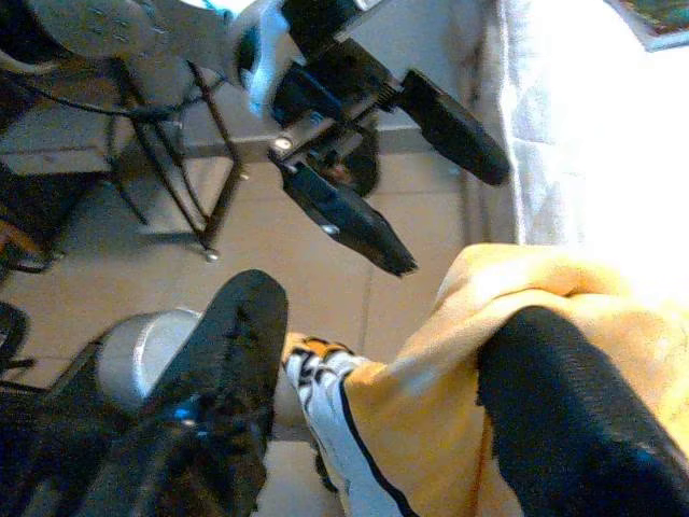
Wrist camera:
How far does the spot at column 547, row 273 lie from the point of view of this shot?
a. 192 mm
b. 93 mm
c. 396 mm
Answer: b
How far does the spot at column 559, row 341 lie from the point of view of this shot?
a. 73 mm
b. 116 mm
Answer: a
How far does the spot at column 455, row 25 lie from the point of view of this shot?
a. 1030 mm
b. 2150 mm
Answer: a
